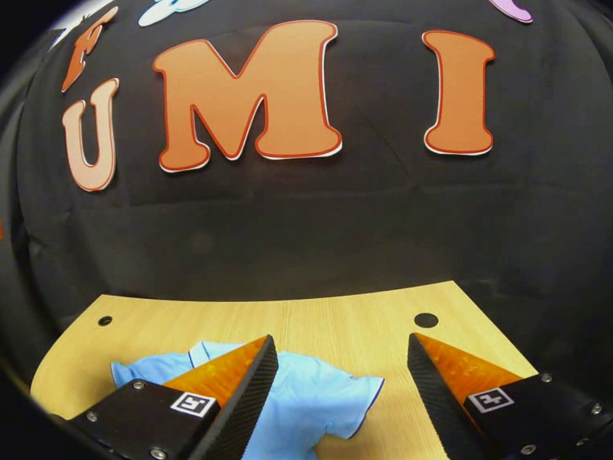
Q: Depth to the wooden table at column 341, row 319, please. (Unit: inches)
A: Roughly 20.0 in.
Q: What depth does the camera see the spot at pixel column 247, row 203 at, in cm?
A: I'd say 49.6 cm.
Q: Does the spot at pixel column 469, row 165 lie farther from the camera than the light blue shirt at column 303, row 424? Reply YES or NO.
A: YES
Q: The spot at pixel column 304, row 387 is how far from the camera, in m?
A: Roughly 0.336 m.
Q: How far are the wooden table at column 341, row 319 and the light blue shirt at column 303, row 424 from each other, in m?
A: Around 0.274 m, point to point.
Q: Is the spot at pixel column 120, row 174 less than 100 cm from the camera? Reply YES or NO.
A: YES
